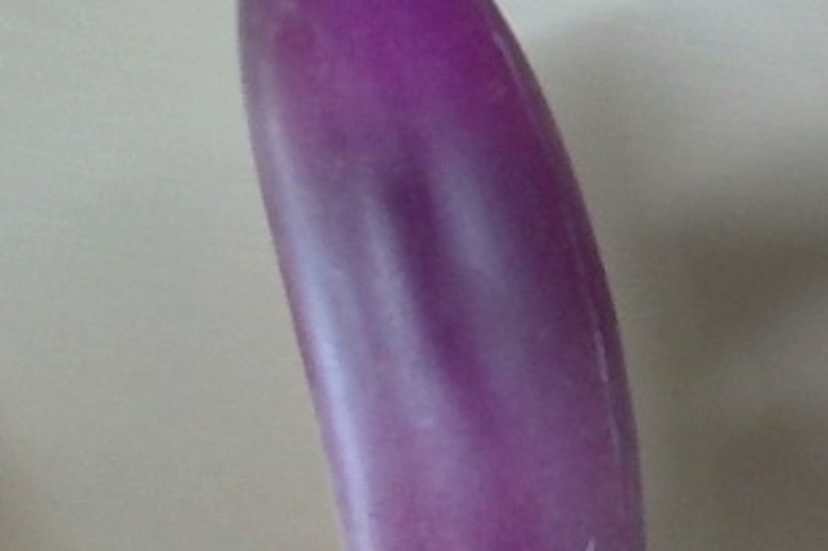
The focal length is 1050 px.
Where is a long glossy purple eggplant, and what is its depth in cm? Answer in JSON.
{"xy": [428, 213], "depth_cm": 10.8}
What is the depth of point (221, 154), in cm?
24.1
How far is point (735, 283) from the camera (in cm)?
23.3
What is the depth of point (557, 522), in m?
0.119
